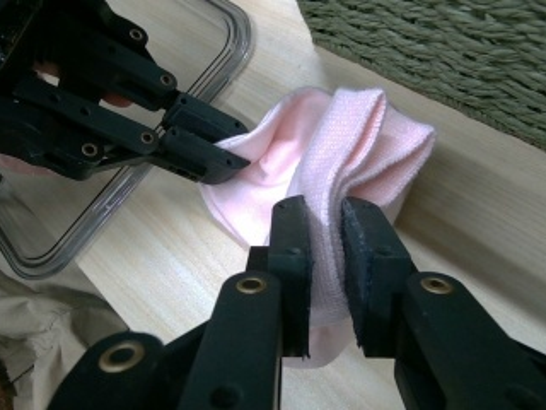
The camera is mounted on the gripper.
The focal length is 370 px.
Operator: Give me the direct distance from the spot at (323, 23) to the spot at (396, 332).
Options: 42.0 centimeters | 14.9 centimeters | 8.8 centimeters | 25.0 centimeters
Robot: 14.9 centimeters
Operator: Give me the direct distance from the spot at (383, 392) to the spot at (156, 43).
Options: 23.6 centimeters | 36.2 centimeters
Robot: 23.6 centimeters
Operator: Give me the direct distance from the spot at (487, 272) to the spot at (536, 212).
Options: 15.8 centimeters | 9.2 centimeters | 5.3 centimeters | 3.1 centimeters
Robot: 3.1 centimeters
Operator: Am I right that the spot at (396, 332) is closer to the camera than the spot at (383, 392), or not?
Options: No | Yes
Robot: Yes
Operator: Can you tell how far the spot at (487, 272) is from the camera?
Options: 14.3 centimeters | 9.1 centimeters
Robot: 14.3 centimeters
